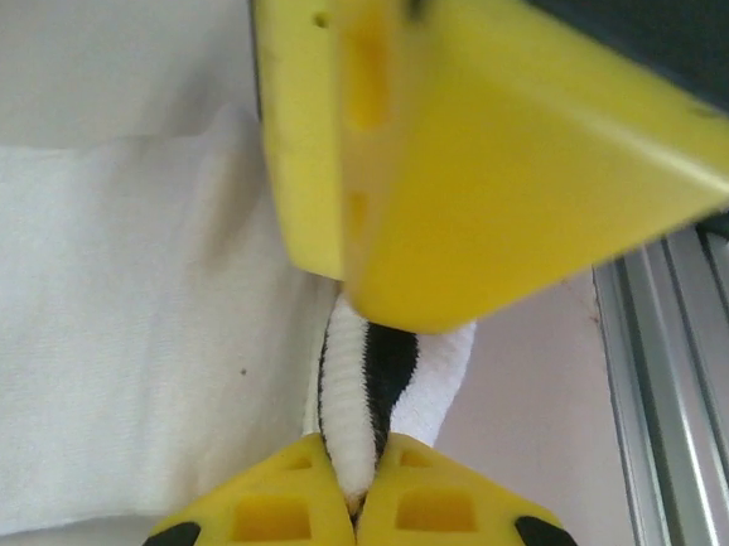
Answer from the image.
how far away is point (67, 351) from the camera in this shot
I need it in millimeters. Roughly 101mm.
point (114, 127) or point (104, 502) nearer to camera point (104, 502)
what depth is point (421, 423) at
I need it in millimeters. Depth: 94mm.
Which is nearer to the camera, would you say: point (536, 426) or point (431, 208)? It looks like point (431, 208) is nearer.
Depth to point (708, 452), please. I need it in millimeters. 167mm from the camera.
